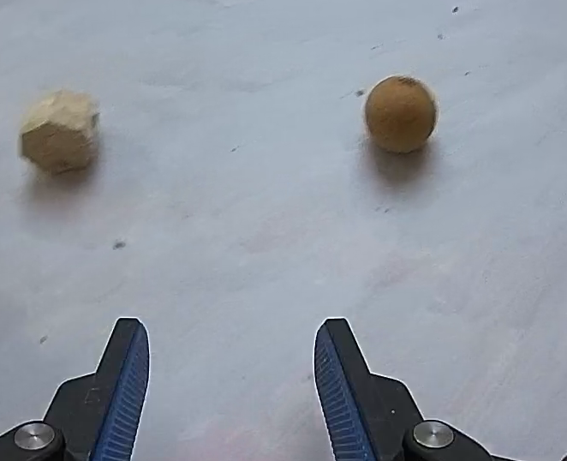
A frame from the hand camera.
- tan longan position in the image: <401, 112>
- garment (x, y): Garment not visible
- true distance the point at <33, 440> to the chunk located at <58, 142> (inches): 4.9
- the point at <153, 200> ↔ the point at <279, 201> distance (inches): 1.7
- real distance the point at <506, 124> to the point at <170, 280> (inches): 5.0
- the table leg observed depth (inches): No table leg in view
